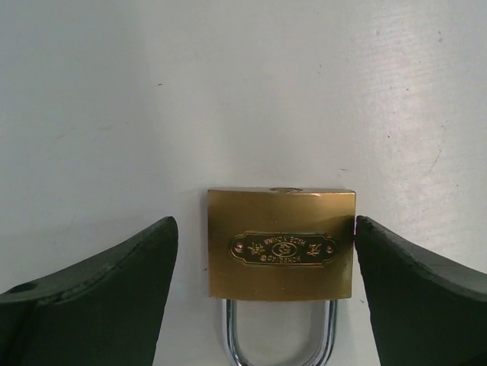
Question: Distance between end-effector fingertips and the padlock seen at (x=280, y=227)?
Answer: I estimate 0.007 m.

